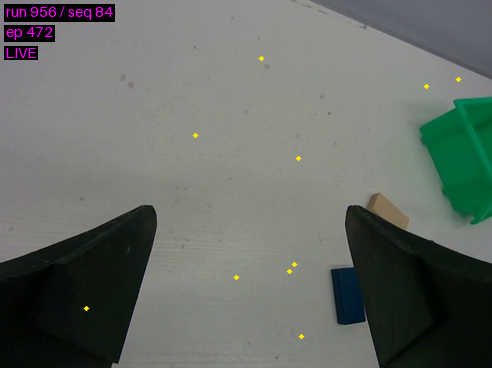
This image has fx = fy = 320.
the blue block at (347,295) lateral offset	10 centimeters right
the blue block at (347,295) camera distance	35 centimeters
